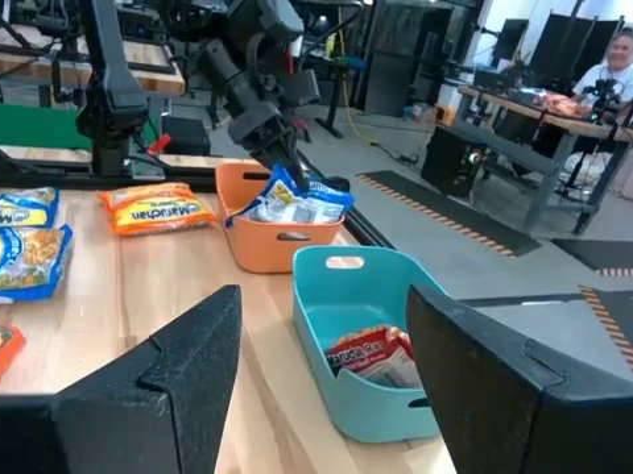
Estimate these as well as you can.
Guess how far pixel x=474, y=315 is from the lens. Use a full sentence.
The range from the camera to pixel x=474, y=315 is 3.5 inches.

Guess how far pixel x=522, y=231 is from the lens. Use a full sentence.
The range from the camera to pixel x=522, y=231 is 131.5 inches.

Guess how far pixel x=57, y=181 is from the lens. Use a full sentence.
The range from the camera to pixel x=57, y=181 is 24.8 inches.

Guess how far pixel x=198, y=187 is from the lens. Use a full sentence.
The range from the camera to pixel x=198, y=187 is 28.8 inches.

